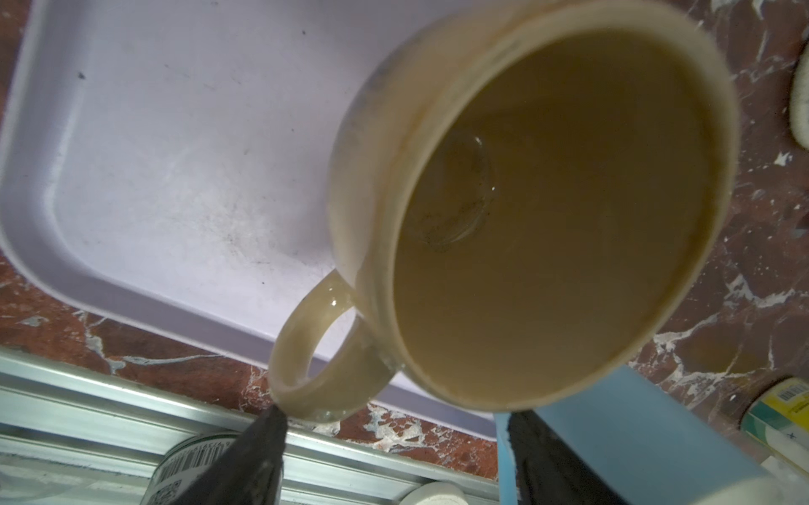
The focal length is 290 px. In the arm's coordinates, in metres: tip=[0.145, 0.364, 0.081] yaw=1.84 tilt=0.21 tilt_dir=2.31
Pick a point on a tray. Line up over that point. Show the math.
Tray: at (178, 107)
Where the gripper would land: (366, 301)
Gap right in the picture ≈ -0.070 m
Gap up in the picture ≈ 0.091 m
Picture right, in the arm's axes = (cos(yaw), sin(yaw)) = (cos(1.84), sin(1.84)) = (-0.266, 0.964)
Picture up, in the arm's axes = (-sin(yaw), cos(yaw)) = (-0.964, -0.266)
Move = gap right × picture right + gap up × picture up = -0.070 × (-0.266, 0.964) + 0.091 × (-0.964, -0.266) = (-0.069, -0.092) m
Target = tip + move = (0.145, 0.364) + (-0.069, -0.092) = (0.076, 0.272) m
Distance to move = √((-0.069)² + (-0.092)²) = 0.115 m
Lined up before the move (within 0.02 m)? 0.115 ≥ 0.02, so no
